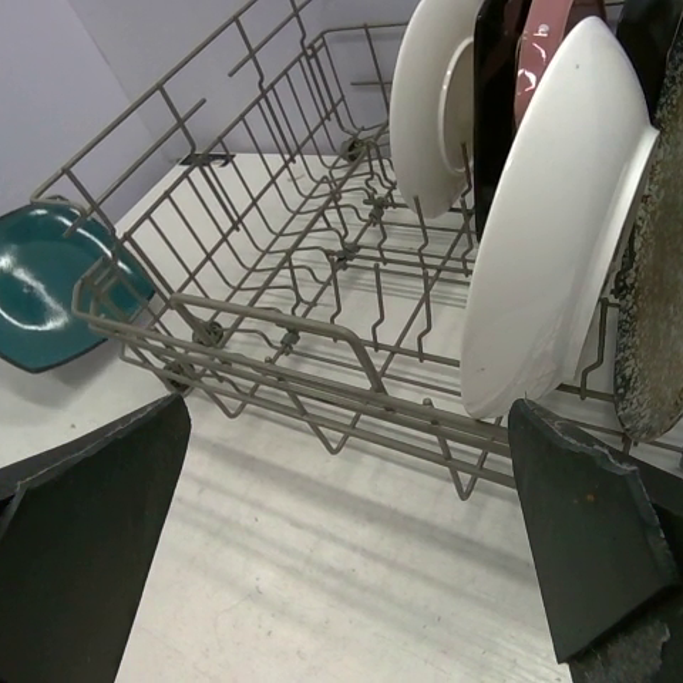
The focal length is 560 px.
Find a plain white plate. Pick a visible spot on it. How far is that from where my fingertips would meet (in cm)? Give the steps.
Where the fingertips would meet: at (346, 411), depth ≈ 14.9 cm
Plain white plate: at (584, 145), depth ≈ 18.6 cm
Forward = object depth - fingertip depth = 18.6 - 14.9 = 3.7 cm
Right of the fingertips ≈ 7.8 cm
Down from the fingertips ≈ -8.5 cm
Total distance = sqrt(forward^2 + right^2 + down^2) = sqrt(3.7^2 + 7.8^2 + (-8.5)^2) = 12.1 cm
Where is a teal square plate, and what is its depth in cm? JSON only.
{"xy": [10, 278], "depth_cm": 59.7}
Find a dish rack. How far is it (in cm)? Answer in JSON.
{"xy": [308, 302], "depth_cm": 57.4}
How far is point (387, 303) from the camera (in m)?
0.562
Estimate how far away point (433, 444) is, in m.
0.451
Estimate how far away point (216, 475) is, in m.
0.494
